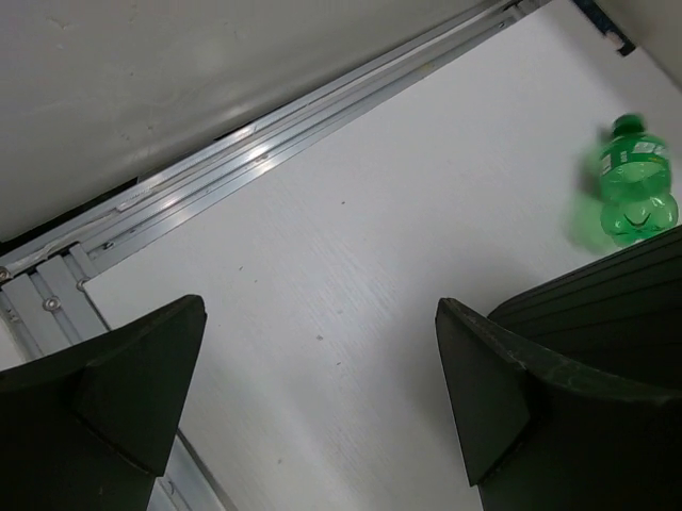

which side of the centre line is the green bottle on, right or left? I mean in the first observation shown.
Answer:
right
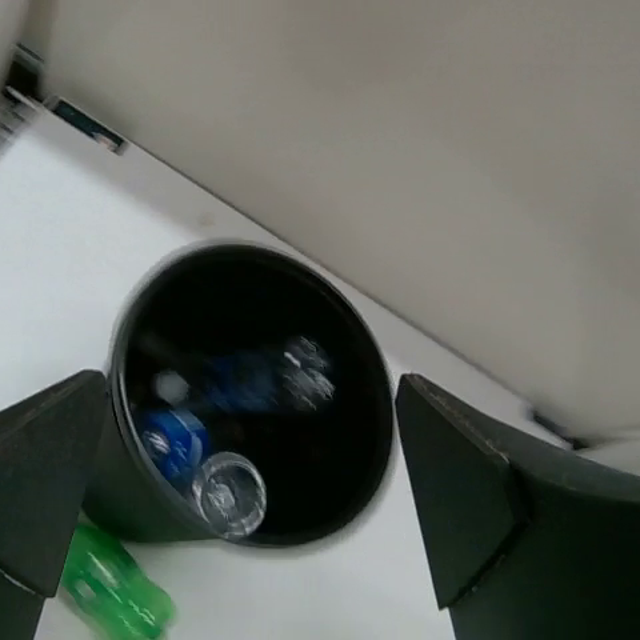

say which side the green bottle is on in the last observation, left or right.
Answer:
left
